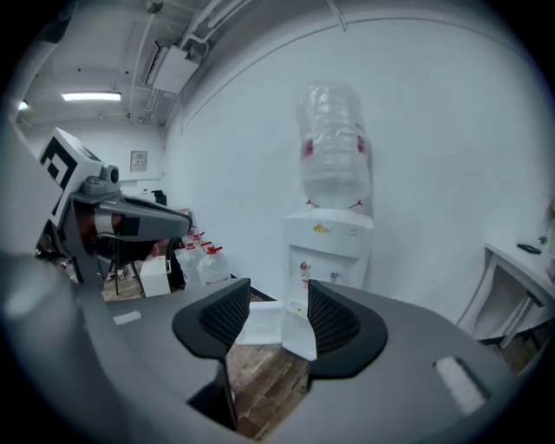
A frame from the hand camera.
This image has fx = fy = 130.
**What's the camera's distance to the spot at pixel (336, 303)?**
The depth is 6.9 cm.

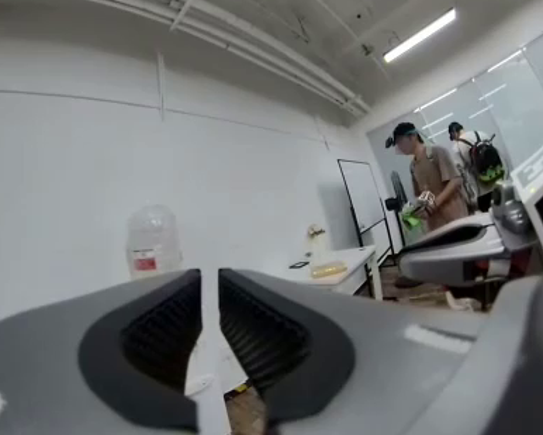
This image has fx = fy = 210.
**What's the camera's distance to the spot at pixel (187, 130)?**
The depth is 134.6 cm.

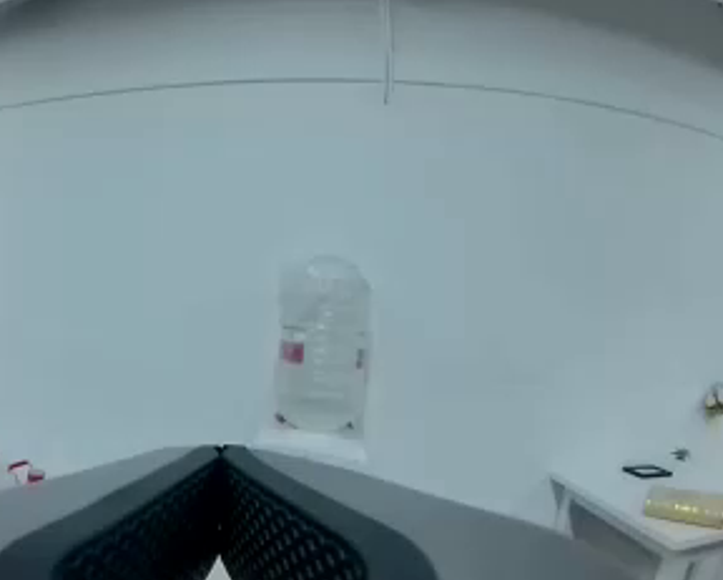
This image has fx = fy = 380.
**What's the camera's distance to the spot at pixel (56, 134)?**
The depth is 122.7 cm.

